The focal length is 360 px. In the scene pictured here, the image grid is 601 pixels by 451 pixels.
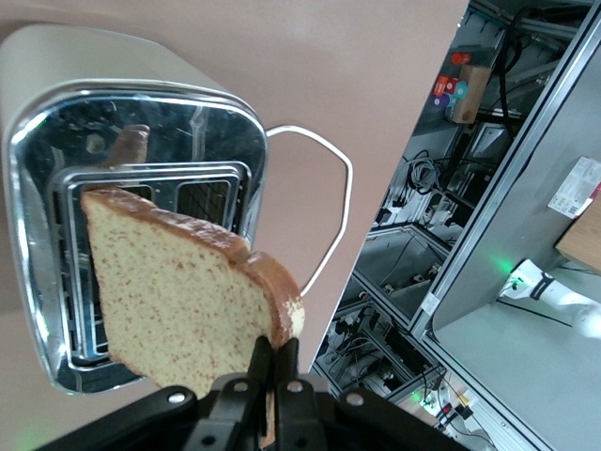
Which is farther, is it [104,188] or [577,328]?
[577,328]

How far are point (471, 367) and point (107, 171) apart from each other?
1.474 metres

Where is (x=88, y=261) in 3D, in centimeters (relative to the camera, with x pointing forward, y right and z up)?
(22.3, -13.2, -2.1)

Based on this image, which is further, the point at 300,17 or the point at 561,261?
the point at 561,261

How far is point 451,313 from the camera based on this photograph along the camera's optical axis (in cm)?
147.1

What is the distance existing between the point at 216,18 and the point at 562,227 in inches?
76.89

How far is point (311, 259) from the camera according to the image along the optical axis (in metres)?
0.673

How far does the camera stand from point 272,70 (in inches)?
16.60

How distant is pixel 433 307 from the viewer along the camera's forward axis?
52.80 inches

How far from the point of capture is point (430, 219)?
7.655 ft

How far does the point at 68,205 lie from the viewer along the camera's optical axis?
0.647ft

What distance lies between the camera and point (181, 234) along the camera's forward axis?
0.534 ft

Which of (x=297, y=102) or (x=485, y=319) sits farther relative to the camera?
(x=485, y=319)

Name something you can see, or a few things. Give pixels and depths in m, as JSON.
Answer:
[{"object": "bread", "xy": [183, 306], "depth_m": 0.177}]

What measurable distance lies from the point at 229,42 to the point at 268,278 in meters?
0.320

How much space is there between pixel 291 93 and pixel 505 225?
108.7cm

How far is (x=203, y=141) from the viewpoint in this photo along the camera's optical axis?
0.725 ft

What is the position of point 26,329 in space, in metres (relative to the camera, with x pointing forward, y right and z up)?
(0.421, -0.323, -0.119)
